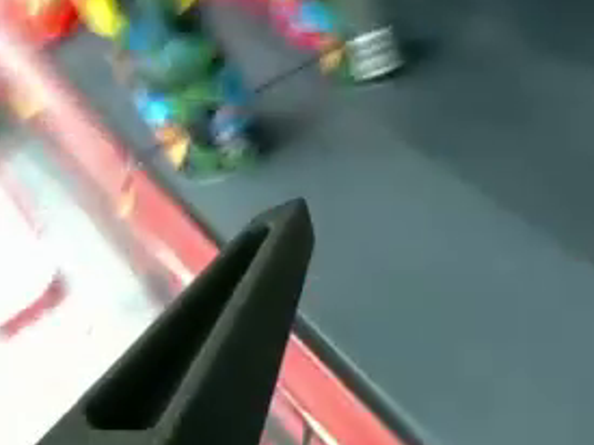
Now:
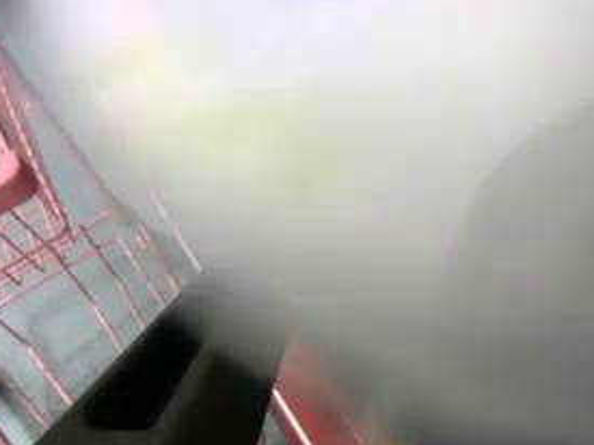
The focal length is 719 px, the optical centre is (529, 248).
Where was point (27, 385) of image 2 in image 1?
out of view
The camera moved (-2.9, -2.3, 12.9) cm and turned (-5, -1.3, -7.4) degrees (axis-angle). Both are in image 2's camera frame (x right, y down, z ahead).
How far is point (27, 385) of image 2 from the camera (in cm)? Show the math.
Same point in image 1: out of view, so can't triangulate
Depth by eye ≈ 125.4 cm
